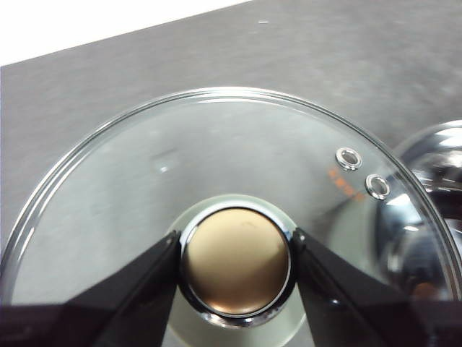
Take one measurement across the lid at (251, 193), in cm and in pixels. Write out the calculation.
Physical span ≈ 22.2 cm
Edge pixels: (31, 196), (424, 191)
Span in pixels = sqrt((424 - 31)^2 + (196 - 191)^2) = 393 px
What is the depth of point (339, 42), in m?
0.510
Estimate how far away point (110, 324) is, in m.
0.080
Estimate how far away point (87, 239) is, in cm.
39.6
